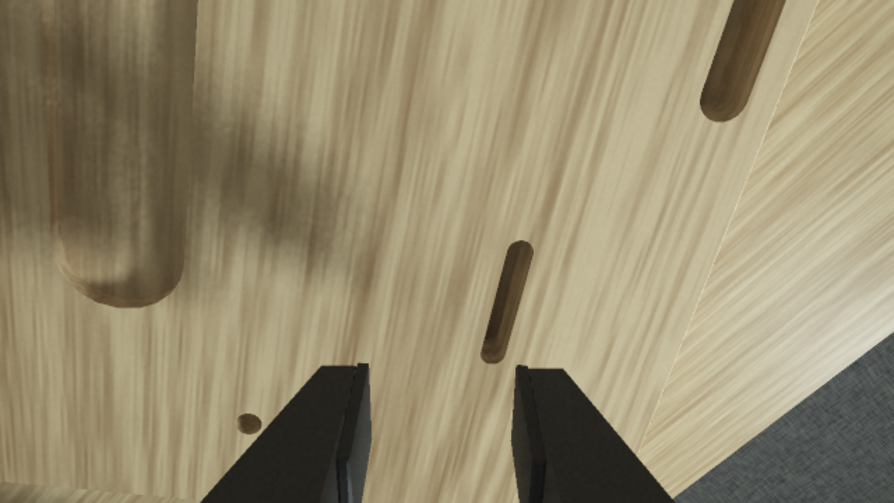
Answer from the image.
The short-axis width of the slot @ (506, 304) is 0.006 m.
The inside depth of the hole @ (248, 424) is 0.006 m.
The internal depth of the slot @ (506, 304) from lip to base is 0.011 m.
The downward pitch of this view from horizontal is 66°.
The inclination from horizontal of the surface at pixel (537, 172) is 0°.
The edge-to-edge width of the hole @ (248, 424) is 0.006 m.
